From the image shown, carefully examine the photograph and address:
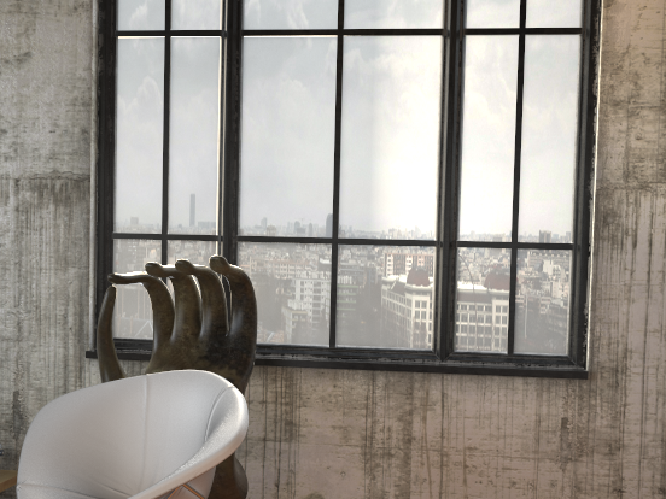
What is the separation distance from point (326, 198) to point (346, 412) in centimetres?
108

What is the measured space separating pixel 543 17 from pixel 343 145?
3.75 feet

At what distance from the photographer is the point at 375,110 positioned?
5.38m

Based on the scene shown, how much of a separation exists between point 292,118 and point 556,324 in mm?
1670

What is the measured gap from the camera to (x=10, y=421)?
5540mm

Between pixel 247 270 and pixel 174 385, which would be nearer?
pixel 174 385

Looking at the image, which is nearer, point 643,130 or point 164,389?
point 164,389

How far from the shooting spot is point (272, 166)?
17.9ft

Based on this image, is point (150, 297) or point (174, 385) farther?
point (150, 297)

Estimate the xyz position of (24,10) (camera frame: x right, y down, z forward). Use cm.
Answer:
(-158, -122, 553)

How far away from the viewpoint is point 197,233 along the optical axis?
5506mm

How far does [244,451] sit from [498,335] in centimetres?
141

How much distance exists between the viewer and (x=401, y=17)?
17.6ft

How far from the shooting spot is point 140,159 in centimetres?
555

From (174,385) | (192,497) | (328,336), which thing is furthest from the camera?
(328,336)

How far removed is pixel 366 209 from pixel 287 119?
0.60 meters

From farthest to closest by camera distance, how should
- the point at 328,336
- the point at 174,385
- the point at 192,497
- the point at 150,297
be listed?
the point at 328,336
the point at 150,297
the point at 174,385
the point at 192,497

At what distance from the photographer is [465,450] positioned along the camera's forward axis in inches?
205

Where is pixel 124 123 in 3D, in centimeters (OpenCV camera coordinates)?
(-108, -65, 556)

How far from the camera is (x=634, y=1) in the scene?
5108mm

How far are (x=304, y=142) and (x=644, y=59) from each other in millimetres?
1673

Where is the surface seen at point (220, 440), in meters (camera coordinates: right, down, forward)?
(-0.39, 0.66, 3.66)

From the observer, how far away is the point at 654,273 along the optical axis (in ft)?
16.7
